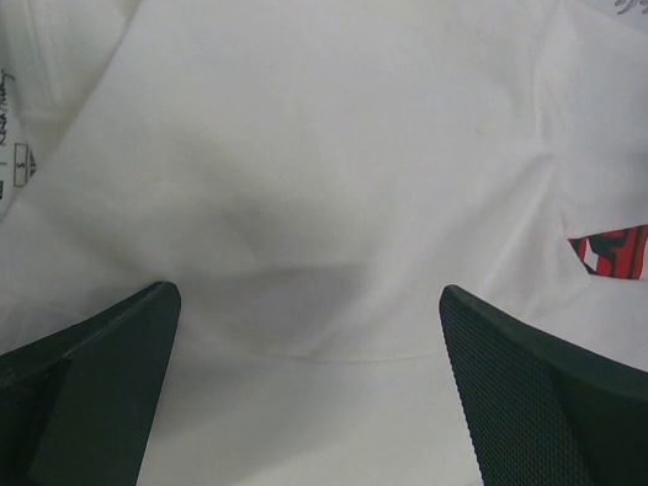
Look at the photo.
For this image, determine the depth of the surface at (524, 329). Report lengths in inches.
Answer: approximately 4.2 inches
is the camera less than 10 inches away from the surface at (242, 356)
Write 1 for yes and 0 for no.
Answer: 1
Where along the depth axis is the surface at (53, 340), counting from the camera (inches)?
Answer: approximately 3.7 inches
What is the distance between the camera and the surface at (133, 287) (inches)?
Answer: approximately 5.8 inches
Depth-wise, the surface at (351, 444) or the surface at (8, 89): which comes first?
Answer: the surface at (8, 89)
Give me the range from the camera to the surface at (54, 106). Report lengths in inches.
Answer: approximately 5.0 inches
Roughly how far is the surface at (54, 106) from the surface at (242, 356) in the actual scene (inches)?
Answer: approximately 3.9 inches
